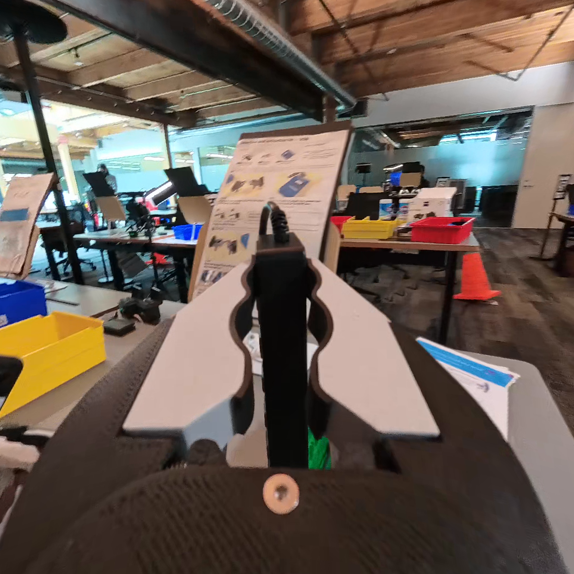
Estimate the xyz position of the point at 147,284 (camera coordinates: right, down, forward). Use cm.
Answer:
(-174.5, -3.3, 372.7)

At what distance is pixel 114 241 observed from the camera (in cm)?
273.7

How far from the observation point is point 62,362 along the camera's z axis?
0.644 meters

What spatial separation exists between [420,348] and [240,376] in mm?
50

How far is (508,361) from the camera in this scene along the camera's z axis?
0.676 m

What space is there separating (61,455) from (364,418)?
0.062 metres

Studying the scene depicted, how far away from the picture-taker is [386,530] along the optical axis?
4.6 centimetres

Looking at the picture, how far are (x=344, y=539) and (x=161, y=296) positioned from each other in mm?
1026

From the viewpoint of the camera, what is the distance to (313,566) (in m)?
0.042

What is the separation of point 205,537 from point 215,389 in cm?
3.0

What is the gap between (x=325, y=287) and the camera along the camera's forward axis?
110 mm

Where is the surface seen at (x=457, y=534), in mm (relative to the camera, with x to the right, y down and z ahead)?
(26, 37, 46)

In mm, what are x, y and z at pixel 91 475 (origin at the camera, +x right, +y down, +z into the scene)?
(-36, 35, 55)

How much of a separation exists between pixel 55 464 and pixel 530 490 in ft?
0.289

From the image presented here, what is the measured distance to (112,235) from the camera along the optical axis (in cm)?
288.6

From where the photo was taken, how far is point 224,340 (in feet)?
0.281

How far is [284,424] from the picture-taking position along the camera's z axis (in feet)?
0.480
